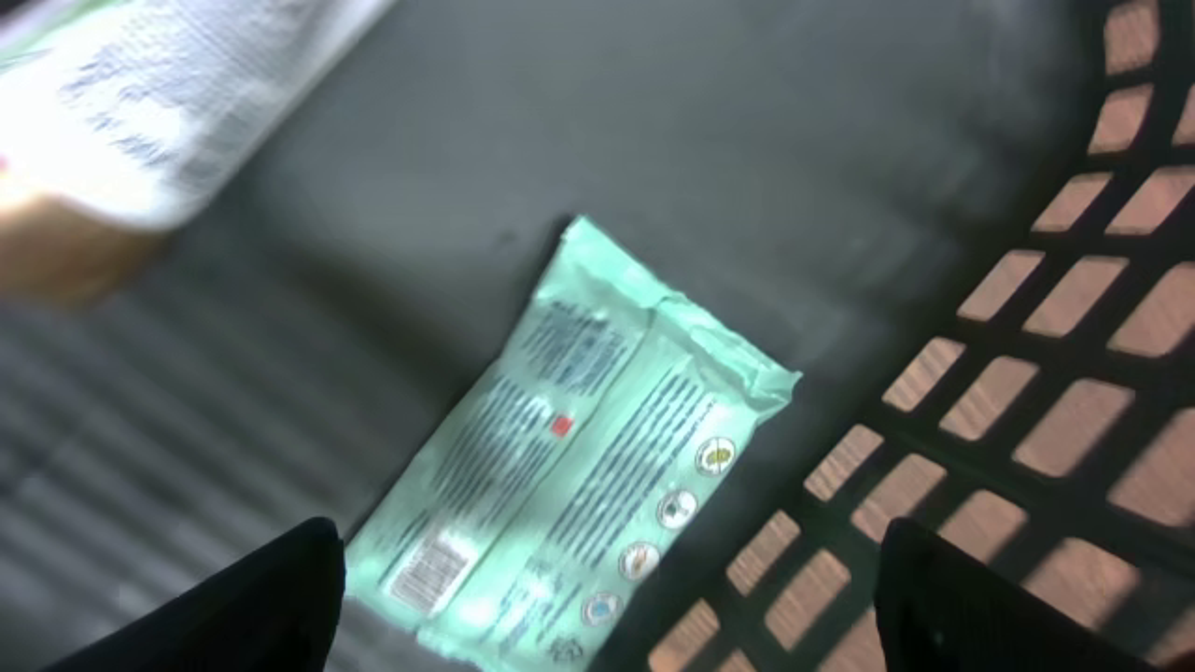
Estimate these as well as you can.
Where would the green packet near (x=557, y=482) be in the camera's coordinate system (x forward, y right, z up)? Give x, y, z in centimetres.
18.0, -1.3, -4.3

Estimate where the barcode is relative to the camera in 3D, returning x, y, z in centimetres with axes x forward, y right, z up.
18.2, -5.1, -7.2

